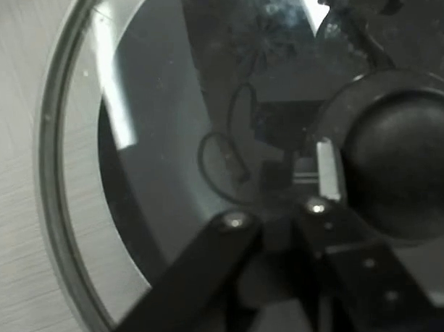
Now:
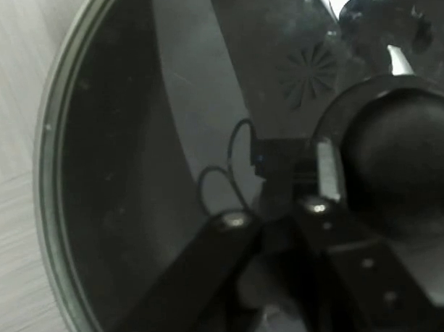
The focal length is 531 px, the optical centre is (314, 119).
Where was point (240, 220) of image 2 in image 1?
on the gripper
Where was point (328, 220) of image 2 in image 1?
on the gripper
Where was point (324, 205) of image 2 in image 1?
on the gripper
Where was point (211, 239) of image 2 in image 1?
on the gripper
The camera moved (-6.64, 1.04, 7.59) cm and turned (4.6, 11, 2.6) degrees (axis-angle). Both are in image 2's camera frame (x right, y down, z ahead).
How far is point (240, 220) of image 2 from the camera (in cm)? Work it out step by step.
Same point in image 1: it moves with the camera, so can't triangulate
Depth ≈ 11.7 cm
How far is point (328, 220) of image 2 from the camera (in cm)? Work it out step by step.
Same point in image 1: it moves with the camera, so can't triangulate
Depth ≈ 12.0 cm
